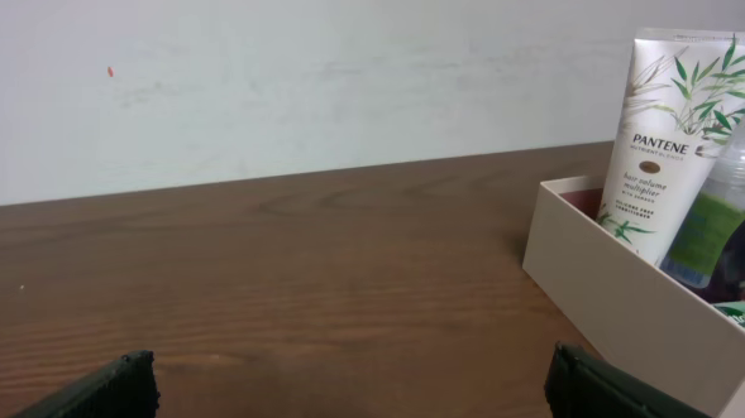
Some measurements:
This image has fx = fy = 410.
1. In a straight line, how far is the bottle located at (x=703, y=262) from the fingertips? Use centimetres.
about 36.6cm
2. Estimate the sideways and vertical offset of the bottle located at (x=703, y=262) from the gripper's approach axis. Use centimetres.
right by 28.6cm and down by 9.7cm
